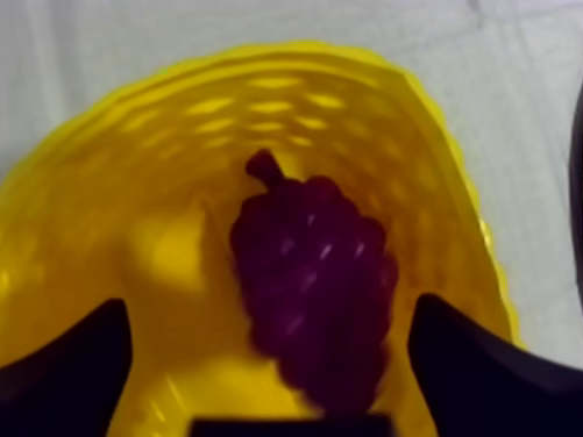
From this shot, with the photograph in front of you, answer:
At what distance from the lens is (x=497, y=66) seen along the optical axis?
0.828 feet

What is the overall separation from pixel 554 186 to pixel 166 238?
24.1 centimetres

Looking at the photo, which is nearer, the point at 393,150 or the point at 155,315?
the point at 393,150

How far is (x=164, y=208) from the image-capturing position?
23.5 centimetres

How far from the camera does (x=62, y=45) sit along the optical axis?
0.251m

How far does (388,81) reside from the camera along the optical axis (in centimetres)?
14.8

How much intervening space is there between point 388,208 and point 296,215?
41mm

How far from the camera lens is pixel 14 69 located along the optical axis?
9.89 inches

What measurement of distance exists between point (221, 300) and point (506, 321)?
15.6 centimetres

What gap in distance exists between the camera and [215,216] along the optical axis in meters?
0.245

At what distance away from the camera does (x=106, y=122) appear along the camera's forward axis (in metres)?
0.148

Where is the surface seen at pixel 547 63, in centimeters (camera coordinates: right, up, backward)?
(17.2, 10.3, -25.3)

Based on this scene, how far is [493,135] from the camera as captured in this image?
25.3 centimetres

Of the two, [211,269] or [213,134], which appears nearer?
[213,134]

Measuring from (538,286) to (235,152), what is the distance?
203 mm

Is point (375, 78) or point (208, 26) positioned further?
point (208, 26)

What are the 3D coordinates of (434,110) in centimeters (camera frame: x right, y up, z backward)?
(4.8, 3.6, -14.2)
